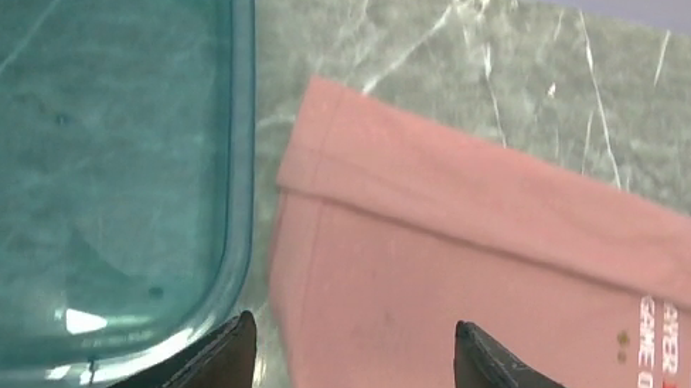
The lateral offset of the pink fabric @ (417, 227) from the gripper fingertips is 33 mm right.
Relative to the gripper, the translucent teal plastic bin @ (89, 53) is on the left.
Only counting the approach direction, the translucent teal plastic bin is forward of the fingertip plane by 278 mm.
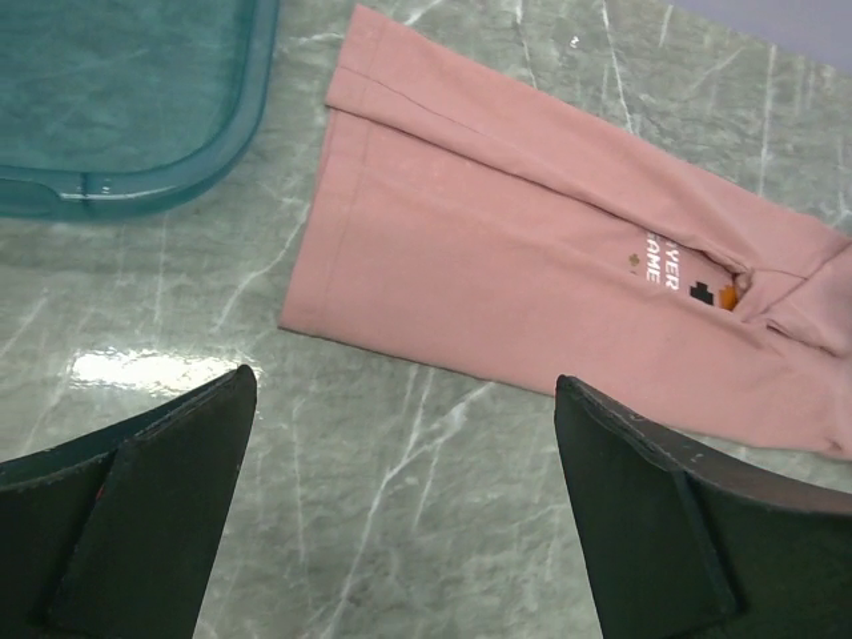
The lateral offset of the translucent teal plastic bin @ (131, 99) from the gripper fingertips is 189 mm left.
Relative to the gripper, the pink fabric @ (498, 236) is on the right.
Only counting the approach direction, the translucent teal plastic bin is forward of the fingertip plane by 244 mm.
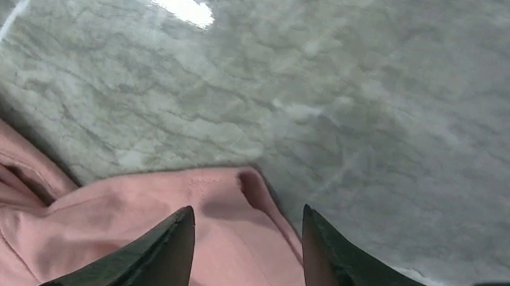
The lateral offset of the pink fabric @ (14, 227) from the gripper fingertips is 101 mm left.
Only counting the approach direction, the pink fabric is forward of the fingertip plane by 7 mm.
